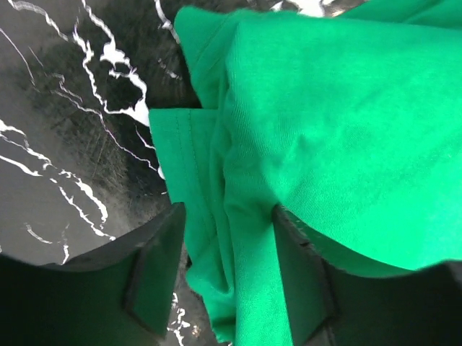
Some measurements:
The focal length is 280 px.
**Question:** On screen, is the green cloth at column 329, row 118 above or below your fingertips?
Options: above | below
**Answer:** above

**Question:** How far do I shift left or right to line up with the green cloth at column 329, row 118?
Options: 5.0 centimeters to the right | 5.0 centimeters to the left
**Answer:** 5.0 centimeters to the right

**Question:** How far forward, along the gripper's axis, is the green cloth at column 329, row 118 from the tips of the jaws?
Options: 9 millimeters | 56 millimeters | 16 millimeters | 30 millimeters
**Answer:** 30 millimeters

